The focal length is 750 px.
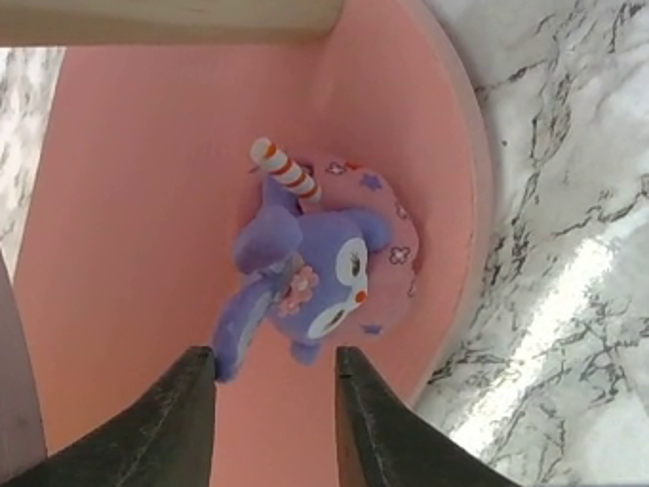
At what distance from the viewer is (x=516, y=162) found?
0.771 feet

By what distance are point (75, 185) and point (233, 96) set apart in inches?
3.43

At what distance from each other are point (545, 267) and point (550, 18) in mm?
75

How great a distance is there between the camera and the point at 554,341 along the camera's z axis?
24.1 centimetres

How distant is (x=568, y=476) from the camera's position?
250 mm

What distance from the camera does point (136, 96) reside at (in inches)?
10.62

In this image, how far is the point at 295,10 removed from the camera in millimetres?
203

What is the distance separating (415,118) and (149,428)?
142 mm

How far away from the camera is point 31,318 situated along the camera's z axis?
1.070 feet

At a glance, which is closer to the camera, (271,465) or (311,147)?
(311,147)

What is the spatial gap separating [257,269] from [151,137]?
105 millimetres

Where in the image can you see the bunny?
(313, 265)

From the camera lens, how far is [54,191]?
30.1 cm

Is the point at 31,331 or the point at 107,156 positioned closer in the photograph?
the point at 107,156

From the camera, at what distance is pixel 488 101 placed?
0.235 meters

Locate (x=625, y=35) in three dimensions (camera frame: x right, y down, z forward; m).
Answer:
(0.084, -0.058, 0.211)

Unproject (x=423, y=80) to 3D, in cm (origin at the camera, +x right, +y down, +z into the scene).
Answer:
(2.8, -4.6, 21.4)

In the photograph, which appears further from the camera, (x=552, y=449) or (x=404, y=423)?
(x=552, y=449)
